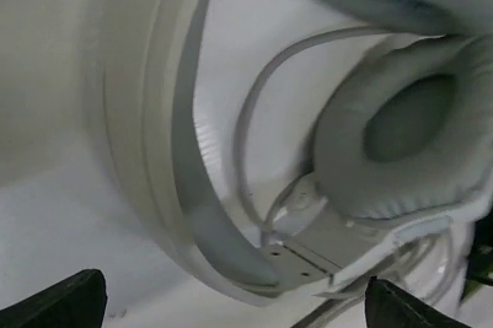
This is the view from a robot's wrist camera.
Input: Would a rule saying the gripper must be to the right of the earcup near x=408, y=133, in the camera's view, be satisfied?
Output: no
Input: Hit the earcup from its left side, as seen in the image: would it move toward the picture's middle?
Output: no
